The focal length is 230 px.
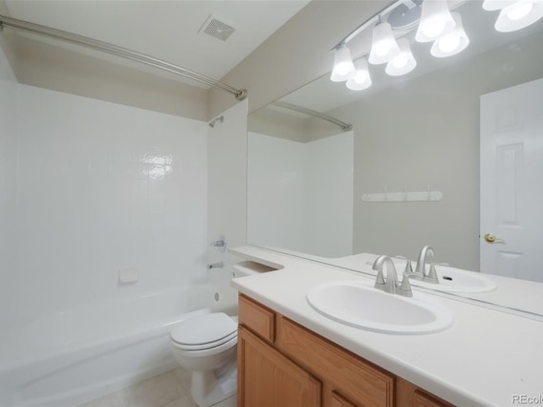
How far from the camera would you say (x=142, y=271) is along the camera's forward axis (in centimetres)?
212

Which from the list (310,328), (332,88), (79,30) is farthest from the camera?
(79,30)

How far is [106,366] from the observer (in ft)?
4.79

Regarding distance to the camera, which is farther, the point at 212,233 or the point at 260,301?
the point at 212,233

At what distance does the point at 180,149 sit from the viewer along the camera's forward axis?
231 cm

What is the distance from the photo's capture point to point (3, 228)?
4.63 feet

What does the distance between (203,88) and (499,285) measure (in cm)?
267

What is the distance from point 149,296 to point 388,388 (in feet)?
7.05

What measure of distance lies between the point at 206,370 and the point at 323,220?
1.14 m

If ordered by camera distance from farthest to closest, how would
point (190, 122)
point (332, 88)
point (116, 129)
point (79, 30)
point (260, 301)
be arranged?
point (190, 122), point (116, 129), point (79, 30), point (332, 88), point (260, 301)

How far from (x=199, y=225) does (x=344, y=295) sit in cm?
184

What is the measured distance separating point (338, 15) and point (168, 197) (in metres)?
1.94

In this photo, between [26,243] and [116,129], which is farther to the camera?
[116,129]

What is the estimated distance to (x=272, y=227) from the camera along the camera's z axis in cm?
179

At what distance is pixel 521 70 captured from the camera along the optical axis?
30.1 inches

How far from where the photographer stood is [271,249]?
1.74m

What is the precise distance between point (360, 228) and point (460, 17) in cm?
94

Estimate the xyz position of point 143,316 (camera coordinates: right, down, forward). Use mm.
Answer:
(-1152, 1020, 2061)

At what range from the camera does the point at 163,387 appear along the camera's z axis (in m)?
1.54

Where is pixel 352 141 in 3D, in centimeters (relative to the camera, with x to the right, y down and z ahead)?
(44, -34, 129)

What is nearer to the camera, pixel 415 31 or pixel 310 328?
pixel 310 328

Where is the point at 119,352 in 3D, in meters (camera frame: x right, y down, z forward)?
(-1.00, 0.97, 1.50)

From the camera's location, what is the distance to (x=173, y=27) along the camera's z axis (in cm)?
160
